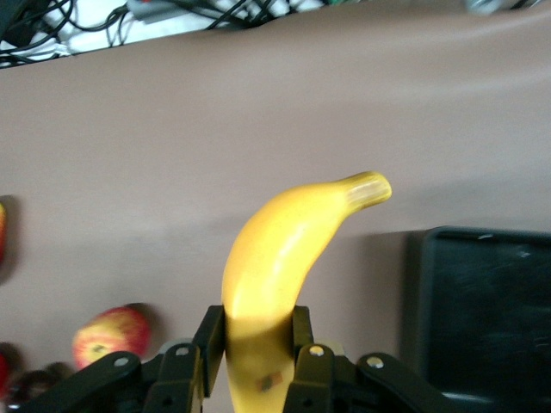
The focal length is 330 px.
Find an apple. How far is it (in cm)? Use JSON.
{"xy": [110, 334], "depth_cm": 35.7}
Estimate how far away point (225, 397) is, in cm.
40.3
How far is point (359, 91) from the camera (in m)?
0.391
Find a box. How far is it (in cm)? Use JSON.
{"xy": [482, 302], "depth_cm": 37.1}
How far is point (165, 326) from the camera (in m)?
0.412
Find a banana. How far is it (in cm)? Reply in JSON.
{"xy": [285, 249], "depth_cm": 15.0}
